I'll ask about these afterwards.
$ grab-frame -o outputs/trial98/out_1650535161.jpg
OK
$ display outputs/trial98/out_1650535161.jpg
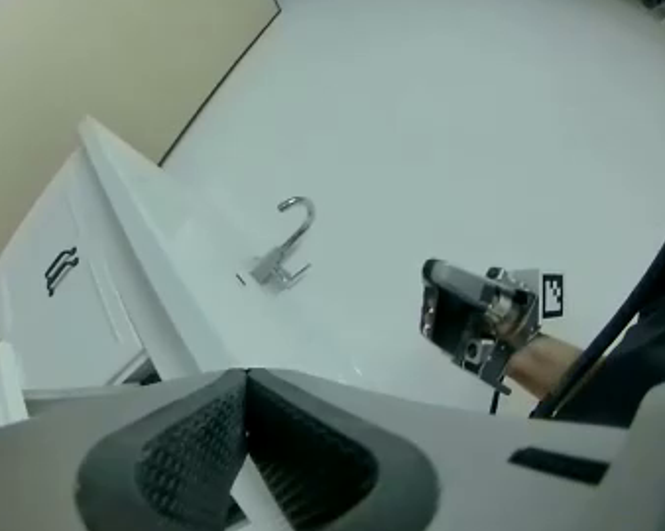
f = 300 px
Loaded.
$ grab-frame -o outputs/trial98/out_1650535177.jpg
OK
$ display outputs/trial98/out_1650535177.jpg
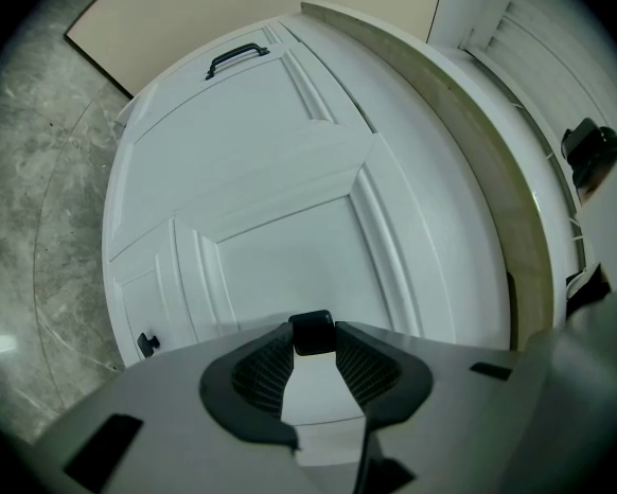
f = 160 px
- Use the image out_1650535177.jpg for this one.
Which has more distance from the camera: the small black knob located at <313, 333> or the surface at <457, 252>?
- the surface at <457, 252>
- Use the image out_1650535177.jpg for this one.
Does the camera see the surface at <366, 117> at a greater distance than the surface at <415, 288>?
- yes
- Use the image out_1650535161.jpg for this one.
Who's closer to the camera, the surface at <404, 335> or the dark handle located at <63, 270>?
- the dark handle located at <63, 270>
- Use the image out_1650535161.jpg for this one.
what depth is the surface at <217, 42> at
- 1030 millimetres
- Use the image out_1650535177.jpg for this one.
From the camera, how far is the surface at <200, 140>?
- 167 millimetres
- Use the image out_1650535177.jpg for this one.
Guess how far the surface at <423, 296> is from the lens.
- 114 millimetres
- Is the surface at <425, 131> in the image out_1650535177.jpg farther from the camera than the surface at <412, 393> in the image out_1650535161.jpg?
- no
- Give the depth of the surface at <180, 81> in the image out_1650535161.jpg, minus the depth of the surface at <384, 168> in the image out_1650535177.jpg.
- 861 millimetres
